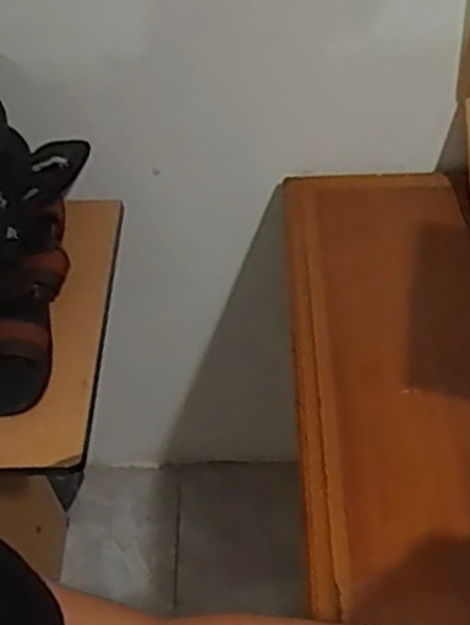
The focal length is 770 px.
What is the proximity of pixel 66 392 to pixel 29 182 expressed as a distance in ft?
0.907

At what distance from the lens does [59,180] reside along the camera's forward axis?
0.971 m

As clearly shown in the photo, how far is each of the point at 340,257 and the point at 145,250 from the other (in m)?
0.349

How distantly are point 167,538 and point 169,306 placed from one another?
54.2 centimetres

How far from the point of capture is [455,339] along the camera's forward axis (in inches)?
32.16

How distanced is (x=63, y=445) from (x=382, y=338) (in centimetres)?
35.5

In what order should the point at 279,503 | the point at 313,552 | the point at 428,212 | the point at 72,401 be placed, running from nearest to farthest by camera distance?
the point at 313,552 < the point at 72,401 < the point at 428,212 < the point at 279,503

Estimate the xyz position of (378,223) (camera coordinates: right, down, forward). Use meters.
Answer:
(0.182, -0.110, 0.979)

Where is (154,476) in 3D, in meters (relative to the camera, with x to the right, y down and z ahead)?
(-0.169, 0.348, 1.610)

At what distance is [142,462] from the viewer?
163.2 centimetres

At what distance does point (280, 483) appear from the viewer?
1.525m

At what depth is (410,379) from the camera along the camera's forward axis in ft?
2.589

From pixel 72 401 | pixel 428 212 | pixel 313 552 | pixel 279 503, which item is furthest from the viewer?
pixel 279 503

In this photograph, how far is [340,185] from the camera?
1040 millimetres

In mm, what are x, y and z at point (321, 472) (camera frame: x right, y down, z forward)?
(82, 153, 718)

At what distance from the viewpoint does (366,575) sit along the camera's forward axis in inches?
25.50

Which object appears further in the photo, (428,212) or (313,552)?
(428,212)

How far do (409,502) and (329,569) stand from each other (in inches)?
3.98

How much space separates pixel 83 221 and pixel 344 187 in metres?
0.339

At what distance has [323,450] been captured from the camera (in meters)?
0.731

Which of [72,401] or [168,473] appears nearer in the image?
[72,401]

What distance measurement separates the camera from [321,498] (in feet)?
2.300
